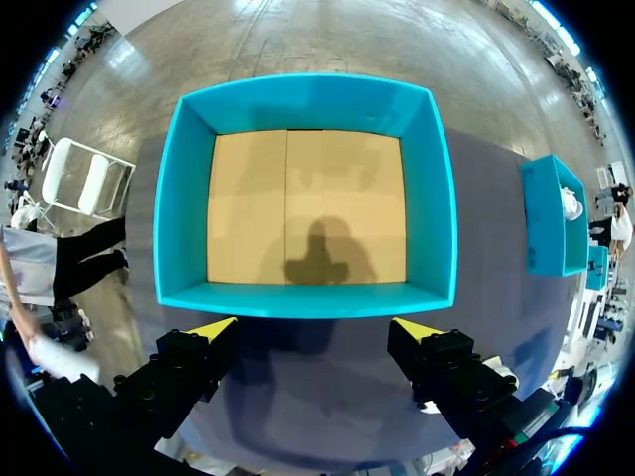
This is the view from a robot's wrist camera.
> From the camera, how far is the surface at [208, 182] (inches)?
13.5 inches
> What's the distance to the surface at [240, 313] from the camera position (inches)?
8.2 inches
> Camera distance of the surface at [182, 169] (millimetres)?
254 millimetres
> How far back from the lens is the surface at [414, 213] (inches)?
12.4 inches
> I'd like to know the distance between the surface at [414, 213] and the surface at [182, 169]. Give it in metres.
0.372 metres
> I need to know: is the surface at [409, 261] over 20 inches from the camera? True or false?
False
